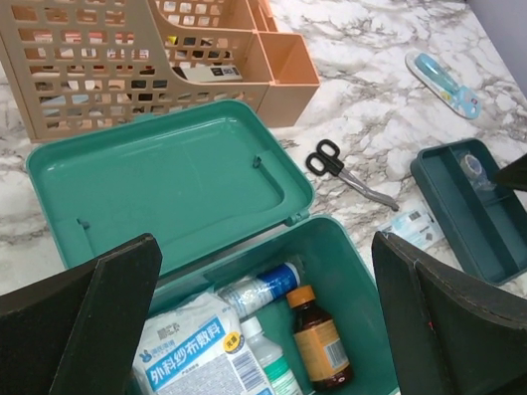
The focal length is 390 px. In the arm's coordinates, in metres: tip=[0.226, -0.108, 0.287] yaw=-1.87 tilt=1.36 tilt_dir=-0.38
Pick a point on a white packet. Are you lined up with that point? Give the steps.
White packet: pixel (199, 375)
Where the gripper would land if lowered straight down: (191, 323)
Error right in the picture ≈ 0.009 m
Error up in the picture ≈ -0.039 m
Picture right, in the arm's axes = (cos(yaw), sin(yaw)) = (cos(-1.87), sin(-1.87)) = (-0.295, -0.956)
Picture up, in the arm's axes = (-sin(yaw), cos(yaw)) = (0.956, -0.295)
Move = error right × picture right + error up × picture up = 0.009 × (-0.295, -0.956) + (-0.039) × (0.956, -0.295) = (-0.040, 0.003) m
New position = tip + move = (0.226, -0.108) + (-0.040, 0.003) = (0.186, -0.105) m
Length of the move = √((-0.040)² + 0.003²) = 0.040 m
Lined up (within 0.02 m)? 0.040 ≥ 0.02, so no
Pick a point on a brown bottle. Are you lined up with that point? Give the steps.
Brown bottle: pixel (316, 336)
Where the gripper would land if lowered straight down: (191, 323)
Error right in the picture ≈ 0.126 m
Error up in the picture ≈ -0.003 m
Picture right, in the arm's axes = (cos(yaw), sin(yaw)) = (cos(-1.87), sin(-1.87)) = (-0.295, -0.956)
Picture up, in the arm's axes = (-sin(yaw), cos(yaw)) = (0.956, -0.295)
Move = error right × picture right + error up × picture up = 0.126 × (-0.295, -0.956) + (-0.003) × (0.956, -0.295) = (-0.040, -0.120) m
New position = tip + move = (0.226, -0.108) + (-0.040, -0.120) = (0.186, -0.228) m
Length of the move = √((-0.040)² + (-0.120)²) = 0.126 m
Lined up (within 0.02 m)? 0.126 ≥ 0.02, so no
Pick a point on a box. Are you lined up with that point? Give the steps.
Box: pixel (199, 177)
Where the gripper would land if lowered straight down: (191, 323)
Error right in the picture ≈ -0.006 m (as if seen from straight overhead; perspective puts the point's pixel right of the landing spot)
Error up in the picture ≈ 0.133 m
Picture right, in the arm's axes = (cos(yaw), sin(yaw)) = (cos(-1.87), sin(-1.87)) = (-0.295, -0.956)
Picture up, in the arm's axes = (-sin(yaw), cos(yaw)) = (0.956, -0.295)
Move = error right × picture right + error up × picture up = -0.006 × (-0.295, -0.956) + 0.133 × (0.956, -0.295) = (0.129, -0.033) m
New position = tip + move = (0.226, -0.108) + (0.129, -0.033) = (0.355, -0.141) m
Length of the move = √(0.129² + (-0.033)²) = 0.133 m
Lined up (within 0.02 m)? 0.133 ≥ 0.02, so no
